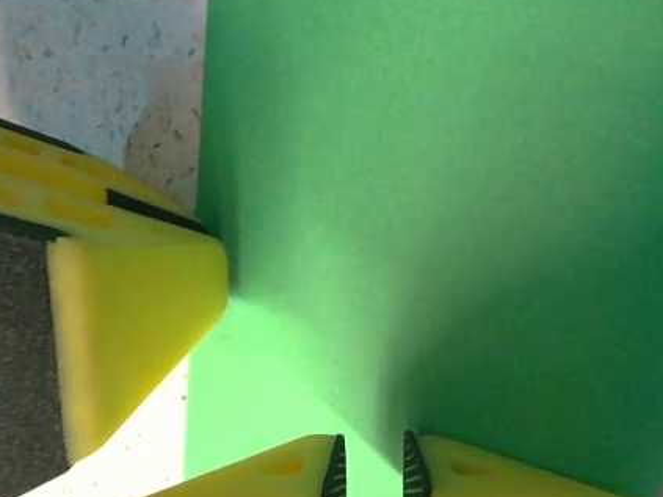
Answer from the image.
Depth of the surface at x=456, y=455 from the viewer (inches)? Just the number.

3.2

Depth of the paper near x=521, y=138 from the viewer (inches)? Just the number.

3.1

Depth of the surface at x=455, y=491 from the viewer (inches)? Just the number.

2.8

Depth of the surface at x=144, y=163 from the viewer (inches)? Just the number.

5.3

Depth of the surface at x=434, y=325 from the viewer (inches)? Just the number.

3.6

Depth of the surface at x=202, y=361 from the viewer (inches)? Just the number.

5.3

